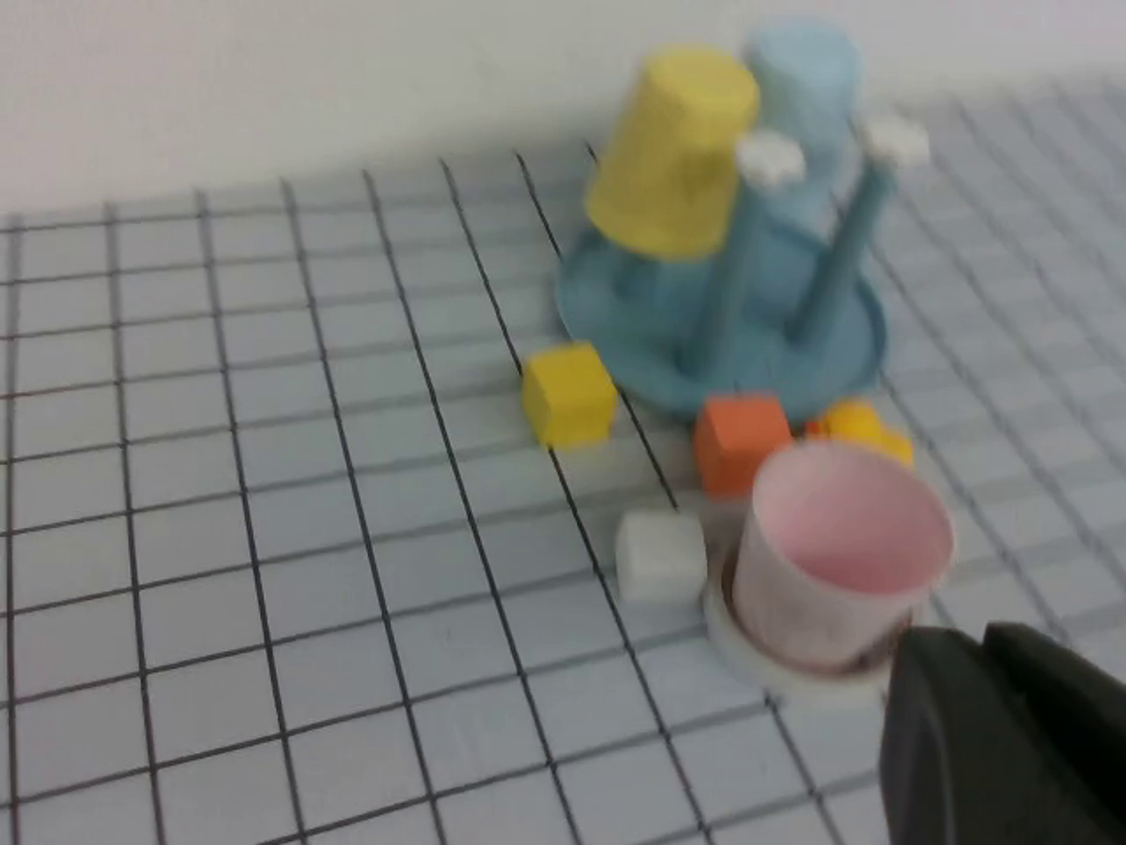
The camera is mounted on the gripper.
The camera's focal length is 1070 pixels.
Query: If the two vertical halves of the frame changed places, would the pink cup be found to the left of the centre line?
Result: Yes.
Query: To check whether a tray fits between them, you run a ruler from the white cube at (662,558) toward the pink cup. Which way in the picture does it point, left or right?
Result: Right.
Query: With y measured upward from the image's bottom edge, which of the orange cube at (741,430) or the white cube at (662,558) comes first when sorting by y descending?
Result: The orange cube.
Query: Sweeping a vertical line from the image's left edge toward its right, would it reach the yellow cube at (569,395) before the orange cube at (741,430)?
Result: Yes.
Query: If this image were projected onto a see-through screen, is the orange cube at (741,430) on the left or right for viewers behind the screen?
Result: Left.
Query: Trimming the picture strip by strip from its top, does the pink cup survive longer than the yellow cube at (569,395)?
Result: Yes.
